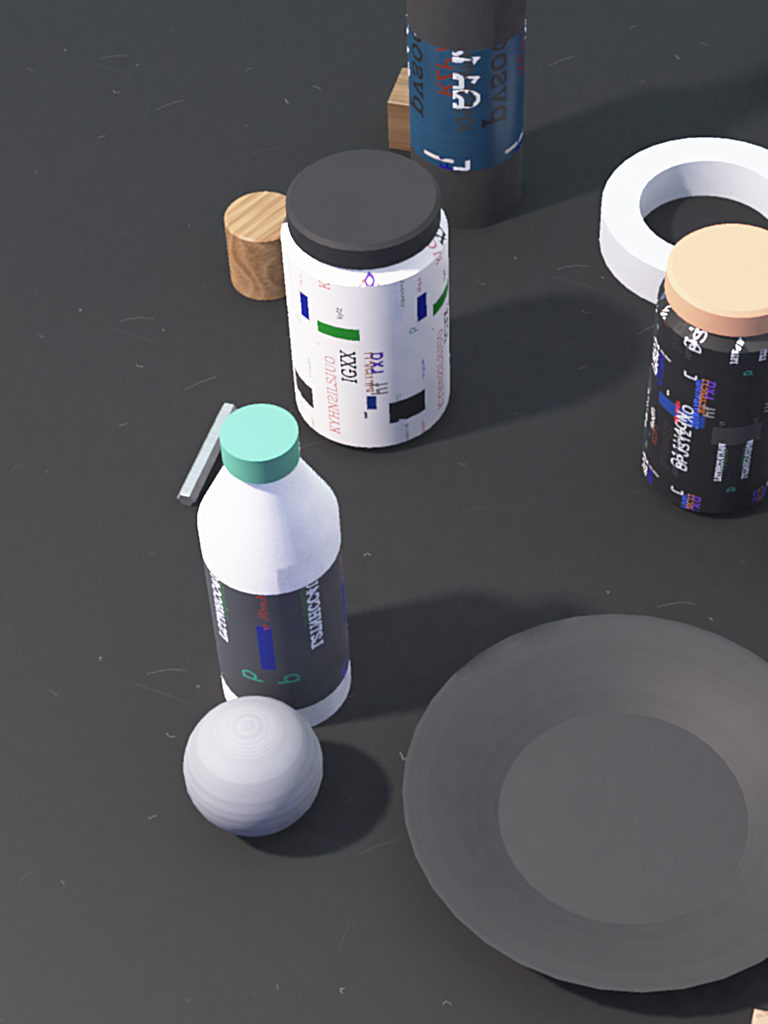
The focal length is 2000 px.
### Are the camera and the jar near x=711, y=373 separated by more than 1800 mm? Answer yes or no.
No

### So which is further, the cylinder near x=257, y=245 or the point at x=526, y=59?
The point at x=526, y=59

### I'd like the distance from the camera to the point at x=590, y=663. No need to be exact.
About 862 mm

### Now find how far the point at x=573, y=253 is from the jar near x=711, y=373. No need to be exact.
About 215 mm

